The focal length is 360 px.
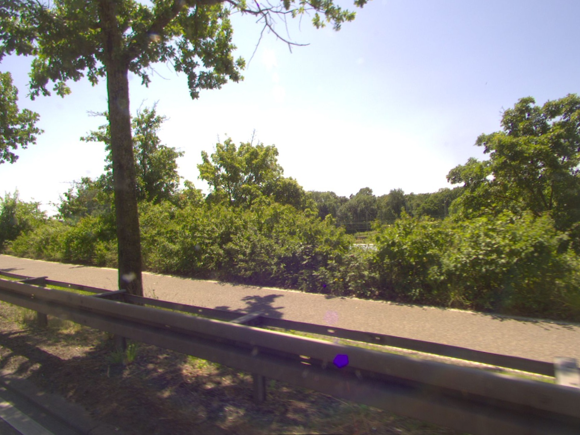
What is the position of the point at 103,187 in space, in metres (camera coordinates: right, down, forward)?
(-7.56, -1.14, 14.86)

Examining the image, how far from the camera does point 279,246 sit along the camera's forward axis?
7665 millimetres

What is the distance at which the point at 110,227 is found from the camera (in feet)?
41.4

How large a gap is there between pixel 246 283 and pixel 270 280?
547 millimetres

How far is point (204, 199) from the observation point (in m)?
12.6

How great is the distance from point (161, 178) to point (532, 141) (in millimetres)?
13025

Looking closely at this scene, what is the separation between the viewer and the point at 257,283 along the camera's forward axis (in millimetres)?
7472

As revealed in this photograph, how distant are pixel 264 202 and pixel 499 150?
6744 mm

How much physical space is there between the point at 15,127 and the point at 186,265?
9.50 metres

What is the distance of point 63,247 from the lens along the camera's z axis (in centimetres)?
1474

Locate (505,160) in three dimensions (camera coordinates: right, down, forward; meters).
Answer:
(5.61, -1.42, 9.04)

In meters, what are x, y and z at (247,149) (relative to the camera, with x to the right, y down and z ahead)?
(-1.47, -2.28, 12.59)

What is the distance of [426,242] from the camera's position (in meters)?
5.82

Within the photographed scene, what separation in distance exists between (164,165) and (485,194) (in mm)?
12655

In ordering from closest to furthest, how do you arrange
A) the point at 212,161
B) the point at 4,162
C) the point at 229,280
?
the point at 229,280 < the point at 212,161 < the point at 4,162

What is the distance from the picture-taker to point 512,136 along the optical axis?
10263mm

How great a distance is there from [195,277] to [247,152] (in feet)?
18.2

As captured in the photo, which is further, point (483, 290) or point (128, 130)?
point (483, 290)

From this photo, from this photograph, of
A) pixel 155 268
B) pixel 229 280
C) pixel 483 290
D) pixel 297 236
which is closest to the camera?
pixel 483 290

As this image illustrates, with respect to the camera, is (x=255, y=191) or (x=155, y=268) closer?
(x=155, y=268)

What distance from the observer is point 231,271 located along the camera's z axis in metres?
8.11

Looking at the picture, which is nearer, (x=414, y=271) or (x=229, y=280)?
(x=414, y=271)

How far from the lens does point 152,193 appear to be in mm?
15981
